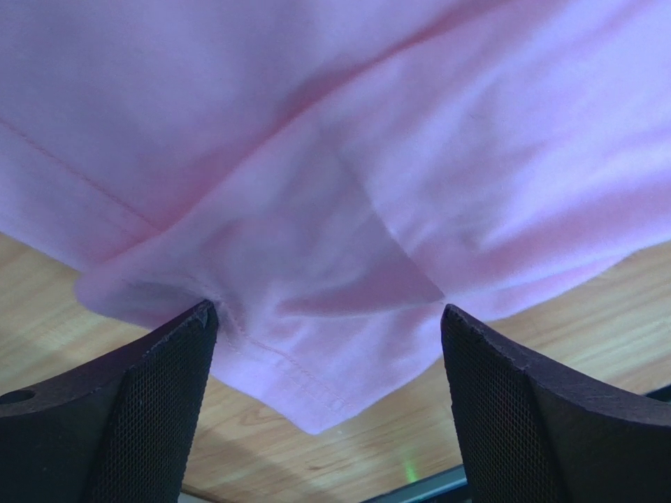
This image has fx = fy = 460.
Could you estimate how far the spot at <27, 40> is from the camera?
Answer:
Around 9.2 centimetres.
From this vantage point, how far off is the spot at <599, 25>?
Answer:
I'd say 10.9 centimetres.
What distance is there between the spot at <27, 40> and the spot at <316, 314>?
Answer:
Just about 10.7 centimetres.
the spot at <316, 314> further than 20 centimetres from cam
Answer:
No
